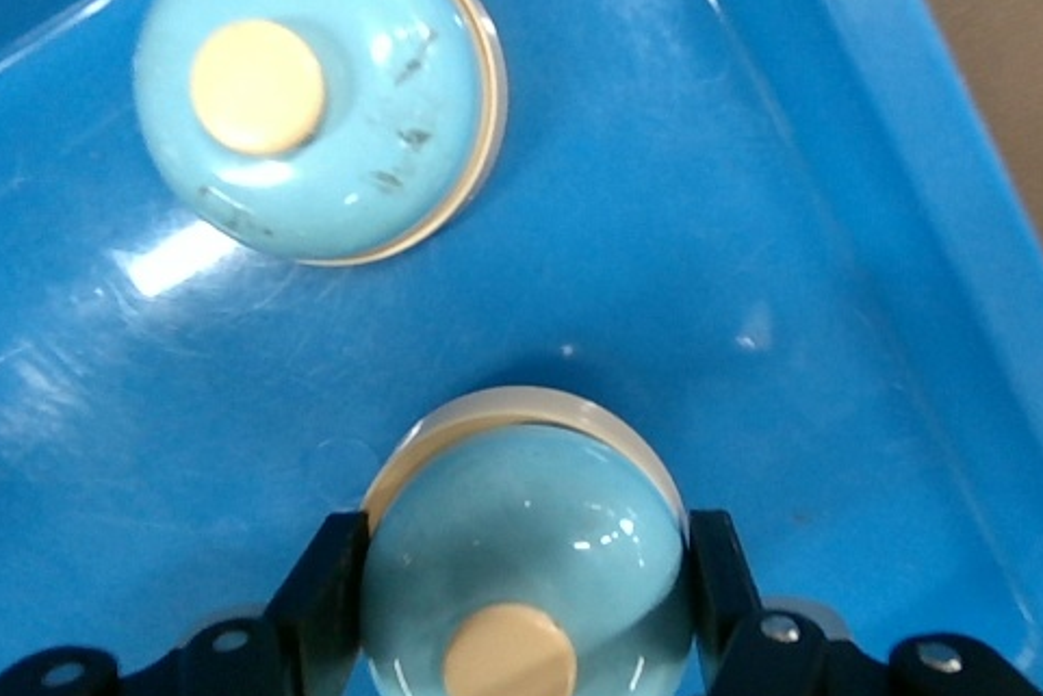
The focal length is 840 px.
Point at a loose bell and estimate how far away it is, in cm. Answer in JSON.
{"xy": [317, 85], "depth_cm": 12.3}
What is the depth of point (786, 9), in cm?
14.2
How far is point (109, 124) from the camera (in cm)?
16.9
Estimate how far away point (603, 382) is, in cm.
17.3
